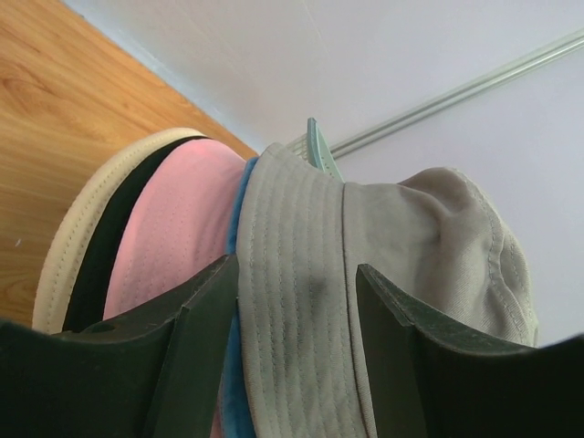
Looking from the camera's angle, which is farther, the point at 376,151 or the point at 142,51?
the point at 376,151

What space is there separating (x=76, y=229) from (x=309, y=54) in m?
0.567

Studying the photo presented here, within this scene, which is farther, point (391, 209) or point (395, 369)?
point (391, 209)

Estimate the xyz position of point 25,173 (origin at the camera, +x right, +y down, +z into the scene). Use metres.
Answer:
(-0.210, -0.037, 0.272)

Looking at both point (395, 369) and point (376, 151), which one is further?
point (376, 151)

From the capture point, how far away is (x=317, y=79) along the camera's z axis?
692 millimetres

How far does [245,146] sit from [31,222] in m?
0.547

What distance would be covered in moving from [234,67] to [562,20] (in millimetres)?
709

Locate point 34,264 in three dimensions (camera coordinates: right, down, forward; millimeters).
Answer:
(-188, 30, 251)

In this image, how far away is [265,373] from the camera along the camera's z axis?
131 millimetres

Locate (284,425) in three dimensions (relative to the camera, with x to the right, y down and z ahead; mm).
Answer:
(-5, 74, 129)

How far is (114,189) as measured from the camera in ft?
0.565

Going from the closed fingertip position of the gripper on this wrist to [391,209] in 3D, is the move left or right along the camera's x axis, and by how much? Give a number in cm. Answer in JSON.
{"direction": "right", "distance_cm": 4.7}

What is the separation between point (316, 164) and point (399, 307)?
1.282 ft

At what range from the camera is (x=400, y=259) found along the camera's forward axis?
16.4 cm

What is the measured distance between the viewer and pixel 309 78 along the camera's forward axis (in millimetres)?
683

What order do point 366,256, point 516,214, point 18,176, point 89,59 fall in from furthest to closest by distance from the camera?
point 516,214 → point 89,59 → point 18,176 → point 366,256

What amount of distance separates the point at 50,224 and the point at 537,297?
0.861 meters

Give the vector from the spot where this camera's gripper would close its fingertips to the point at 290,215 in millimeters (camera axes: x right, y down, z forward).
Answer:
(-2, -21, 8)

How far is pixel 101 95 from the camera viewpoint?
391mm

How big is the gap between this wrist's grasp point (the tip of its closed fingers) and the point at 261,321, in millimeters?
27

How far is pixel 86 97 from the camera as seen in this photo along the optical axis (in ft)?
1.208

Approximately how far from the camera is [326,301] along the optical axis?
0.145 metres

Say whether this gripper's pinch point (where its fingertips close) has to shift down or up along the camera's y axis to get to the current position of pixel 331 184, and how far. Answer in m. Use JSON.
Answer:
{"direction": "up", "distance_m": 0.038}

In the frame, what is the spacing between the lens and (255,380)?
12.8 cm

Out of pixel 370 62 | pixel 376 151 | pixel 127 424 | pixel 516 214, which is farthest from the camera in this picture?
pixel 376 151

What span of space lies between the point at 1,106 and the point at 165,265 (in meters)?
0.239
